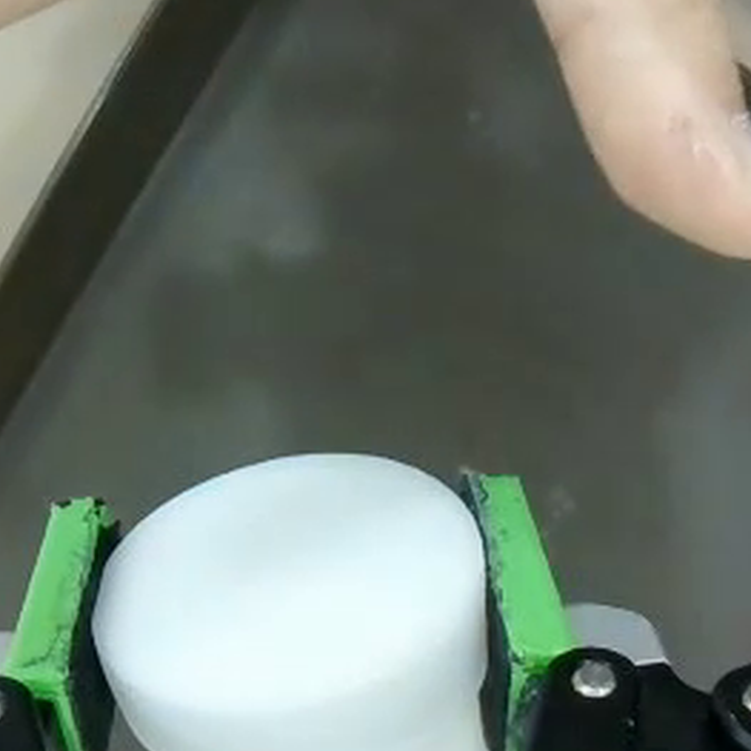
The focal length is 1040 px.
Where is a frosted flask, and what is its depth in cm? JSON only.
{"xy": [289, 612], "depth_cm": 12.8}
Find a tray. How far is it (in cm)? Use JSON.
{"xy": [326, 227], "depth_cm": 30.0}
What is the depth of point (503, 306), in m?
0.29
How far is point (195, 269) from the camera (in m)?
0.31
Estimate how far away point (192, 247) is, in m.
0.31
